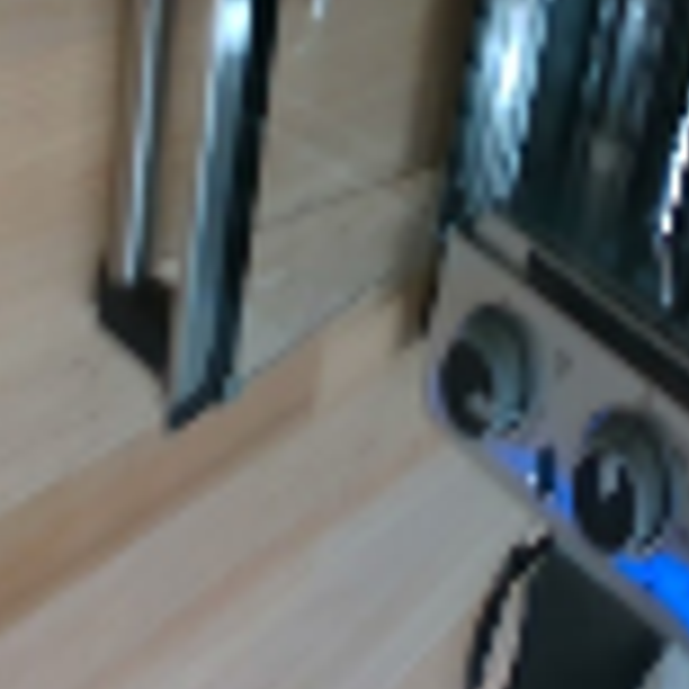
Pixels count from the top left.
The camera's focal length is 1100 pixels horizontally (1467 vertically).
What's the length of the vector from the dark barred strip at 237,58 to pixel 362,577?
0.308 m

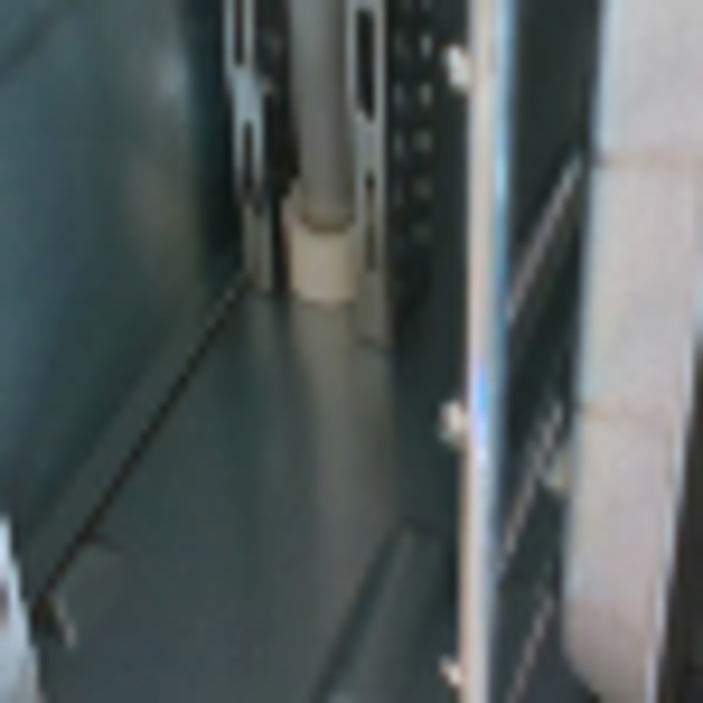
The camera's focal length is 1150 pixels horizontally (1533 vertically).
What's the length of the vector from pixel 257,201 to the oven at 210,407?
0.033 m

